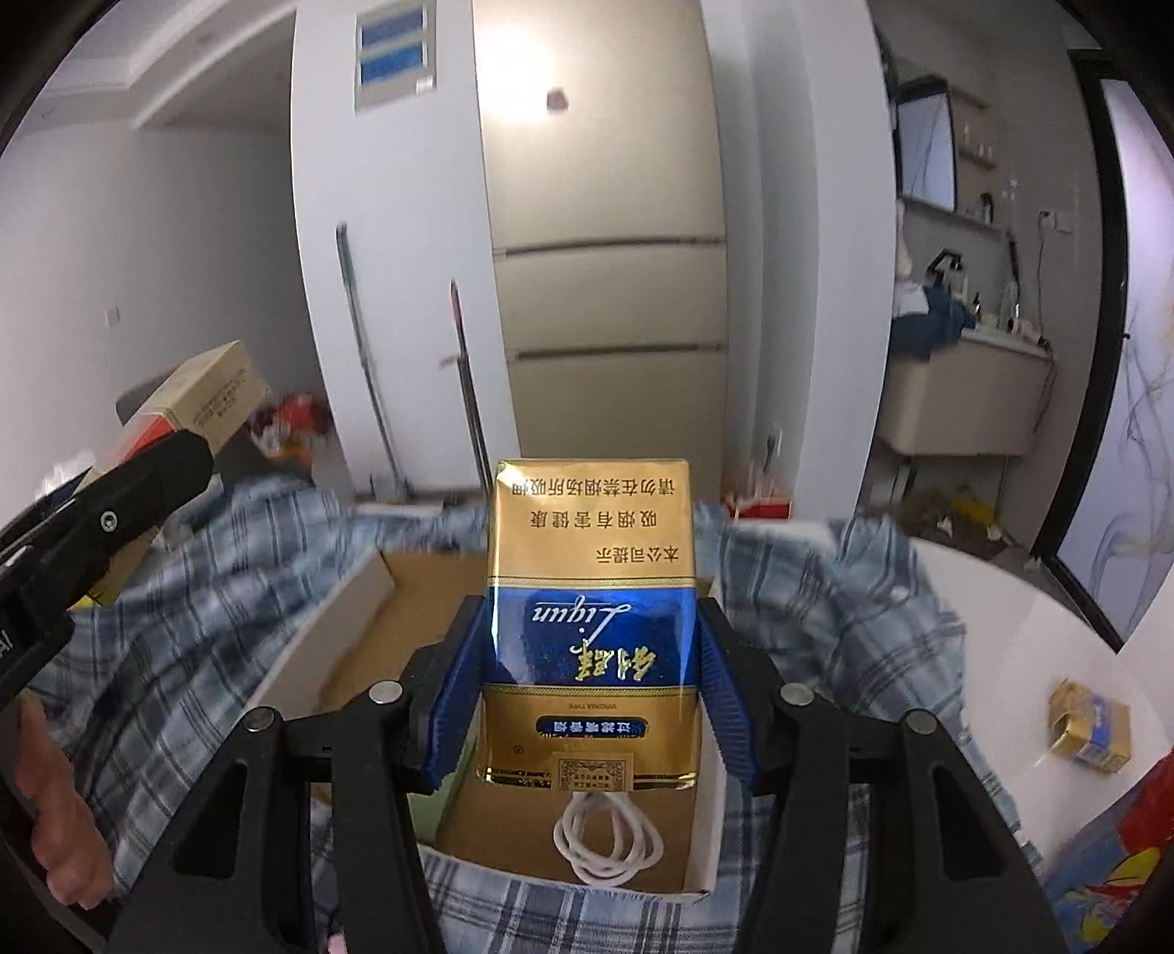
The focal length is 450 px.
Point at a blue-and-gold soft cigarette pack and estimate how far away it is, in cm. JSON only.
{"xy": [588, 693], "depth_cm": 10.0}
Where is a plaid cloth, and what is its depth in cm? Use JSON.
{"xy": [213, 654], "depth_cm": 23.2}
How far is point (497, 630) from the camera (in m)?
0.11
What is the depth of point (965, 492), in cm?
159.7
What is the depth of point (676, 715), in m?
0.10
